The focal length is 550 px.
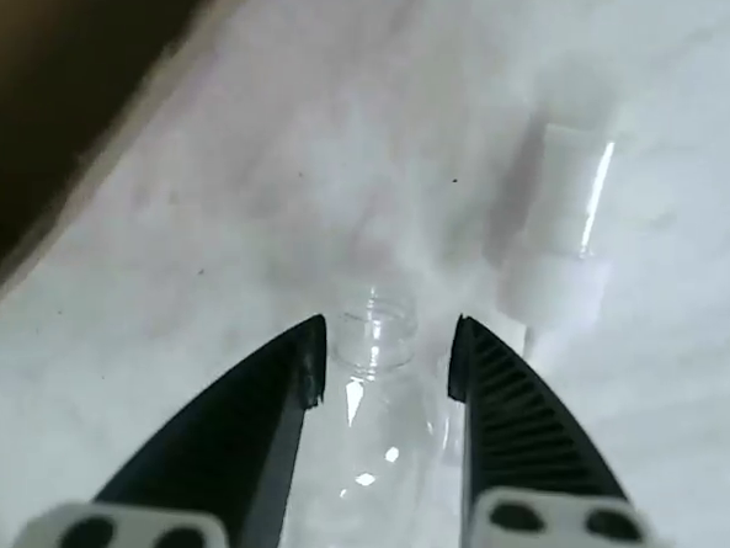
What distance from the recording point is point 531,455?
9.1 cm

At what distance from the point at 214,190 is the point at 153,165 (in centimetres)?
1.4

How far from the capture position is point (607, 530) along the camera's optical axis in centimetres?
7.5

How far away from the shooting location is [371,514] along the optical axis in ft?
0.540

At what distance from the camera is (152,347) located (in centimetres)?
14.6

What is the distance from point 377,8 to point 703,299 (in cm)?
10.2

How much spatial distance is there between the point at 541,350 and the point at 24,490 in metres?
0.153

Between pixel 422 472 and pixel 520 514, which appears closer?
pixel 520 514

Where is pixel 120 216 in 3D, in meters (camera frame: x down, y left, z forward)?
(-0.014, 0.058, 0.133)

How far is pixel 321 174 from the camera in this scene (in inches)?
5.01

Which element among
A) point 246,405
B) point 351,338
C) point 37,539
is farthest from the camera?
point 351,338

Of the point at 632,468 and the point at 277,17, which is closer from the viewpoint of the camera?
the point at 277,17

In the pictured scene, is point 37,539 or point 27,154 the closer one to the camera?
point 37,539

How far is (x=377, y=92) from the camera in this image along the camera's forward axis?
12.0 cm

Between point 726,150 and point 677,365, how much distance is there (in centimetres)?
5.4

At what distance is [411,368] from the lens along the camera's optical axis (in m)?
0.145

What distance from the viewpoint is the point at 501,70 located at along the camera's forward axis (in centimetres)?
11.7

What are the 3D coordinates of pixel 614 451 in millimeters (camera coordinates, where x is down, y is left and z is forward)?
(48, -68, 150)

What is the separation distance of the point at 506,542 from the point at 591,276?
0.254 feet

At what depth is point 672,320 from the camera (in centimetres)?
13.6

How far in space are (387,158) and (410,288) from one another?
0.106 feet

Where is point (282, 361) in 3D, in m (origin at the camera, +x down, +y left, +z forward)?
(0.019, 0.018, 0.118)

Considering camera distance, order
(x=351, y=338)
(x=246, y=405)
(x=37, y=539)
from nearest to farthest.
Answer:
(x=37, y=539)
(x=246, y=405)
(x=351, y=338)
